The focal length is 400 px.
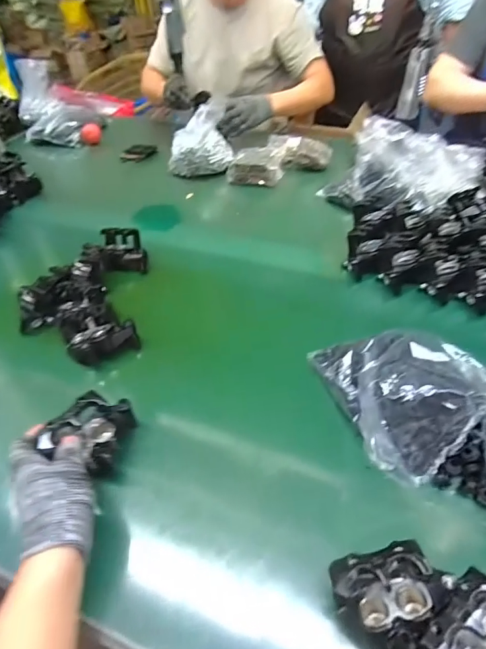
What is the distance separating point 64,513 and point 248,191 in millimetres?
847

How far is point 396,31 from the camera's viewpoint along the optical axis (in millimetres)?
1189

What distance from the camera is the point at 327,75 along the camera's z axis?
1.181 meters

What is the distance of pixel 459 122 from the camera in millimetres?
1161

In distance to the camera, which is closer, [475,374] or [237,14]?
[475,374]

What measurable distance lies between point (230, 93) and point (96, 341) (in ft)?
3.487

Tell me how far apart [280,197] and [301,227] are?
94mm

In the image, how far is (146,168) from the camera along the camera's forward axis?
106.9 centimetres

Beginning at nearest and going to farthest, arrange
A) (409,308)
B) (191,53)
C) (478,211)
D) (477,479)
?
(477,479), (409,308), (478,211), (191,53)

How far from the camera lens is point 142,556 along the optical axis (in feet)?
3.147

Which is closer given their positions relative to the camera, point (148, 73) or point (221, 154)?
point (221, 154)

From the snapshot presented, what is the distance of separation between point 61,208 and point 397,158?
2.593 feet

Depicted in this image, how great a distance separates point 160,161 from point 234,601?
3.716 feet

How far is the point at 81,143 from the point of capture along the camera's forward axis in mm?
1192

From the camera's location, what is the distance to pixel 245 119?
1.096 metres

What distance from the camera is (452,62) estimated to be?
3.319 feet

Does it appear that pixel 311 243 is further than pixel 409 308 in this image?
Yes

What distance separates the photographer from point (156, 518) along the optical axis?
98.3 cm

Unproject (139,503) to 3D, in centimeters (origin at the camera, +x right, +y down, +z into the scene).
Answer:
(-25.1, 43.6, 97.0)

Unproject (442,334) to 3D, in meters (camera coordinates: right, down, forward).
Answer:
(0.332, 0.016, 0.664)

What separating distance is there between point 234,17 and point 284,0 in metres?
0.142

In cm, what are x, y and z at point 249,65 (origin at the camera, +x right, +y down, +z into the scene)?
(1.9, -78.3, 120.5)

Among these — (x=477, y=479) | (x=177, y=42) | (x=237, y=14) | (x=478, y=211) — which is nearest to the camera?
(x=477, y=479)
